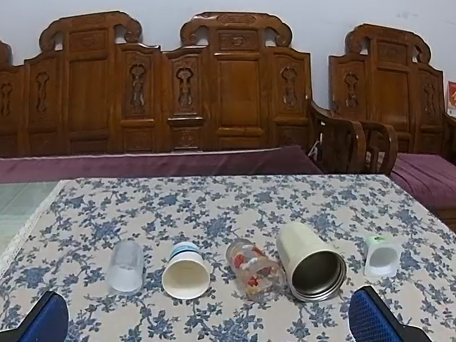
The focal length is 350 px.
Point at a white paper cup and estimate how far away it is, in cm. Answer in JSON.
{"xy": [186, 275], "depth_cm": 51.7}
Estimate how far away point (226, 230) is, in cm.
71.6
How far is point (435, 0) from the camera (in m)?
1.445
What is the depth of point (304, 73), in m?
1.569
